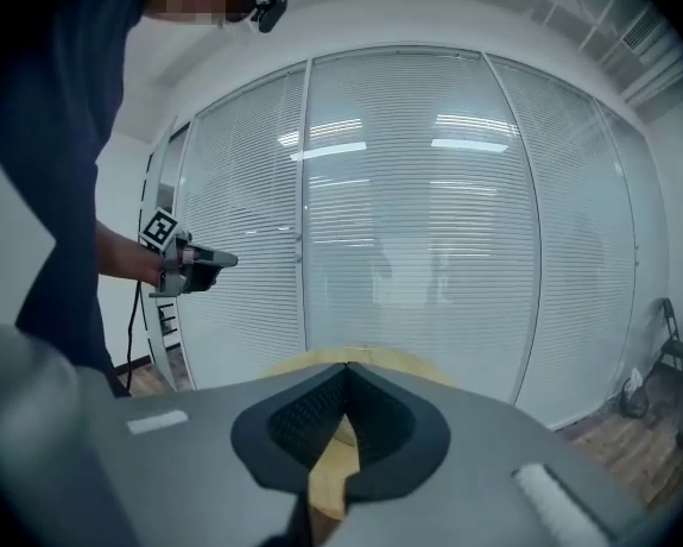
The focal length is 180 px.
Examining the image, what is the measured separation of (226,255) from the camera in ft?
1.17

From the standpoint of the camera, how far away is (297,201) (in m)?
0.81

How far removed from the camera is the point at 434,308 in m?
0.66

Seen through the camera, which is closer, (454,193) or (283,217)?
(454,193)

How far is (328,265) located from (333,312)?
20.6 centimetres

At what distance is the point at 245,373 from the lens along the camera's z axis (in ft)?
3.19

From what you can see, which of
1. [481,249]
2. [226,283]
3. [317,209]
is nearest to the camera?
[481,249]

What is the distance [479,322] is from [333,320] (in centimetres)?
62.2

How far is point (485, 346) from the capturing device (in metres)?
0.60

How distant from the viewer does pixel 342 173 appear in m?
0.74

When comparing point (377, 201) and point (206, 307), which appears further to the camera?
point (206, 307)

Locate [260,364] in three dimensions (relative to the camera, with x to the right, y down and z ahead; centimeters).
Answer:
(-47.1, 52.7, 92.5)

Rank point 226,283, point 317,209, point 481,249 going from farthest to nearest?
point 226,283
point 317,209
point 481,249

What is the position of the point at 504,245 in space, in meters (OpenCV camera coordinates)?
(0.650, -0.114, 0.562)

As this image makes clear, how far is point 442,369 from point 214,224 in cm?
147.8

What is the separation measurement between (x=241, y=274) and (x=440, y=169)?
43.19 inches

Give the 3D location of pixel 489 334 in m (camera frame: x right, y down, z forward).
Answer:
(0.614, 0.253, 0.590)

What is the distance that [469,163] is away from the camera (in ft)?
1.91

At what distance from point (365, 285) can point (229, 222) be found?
2.828 feet

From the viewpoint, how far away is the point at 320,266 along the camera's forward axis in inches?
30.97

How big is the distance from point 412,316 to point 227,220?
3.676 ft

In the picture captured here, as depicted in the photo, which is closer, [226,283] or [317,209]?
[317,209]

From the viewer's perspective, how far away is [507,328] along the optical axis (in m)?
0.56
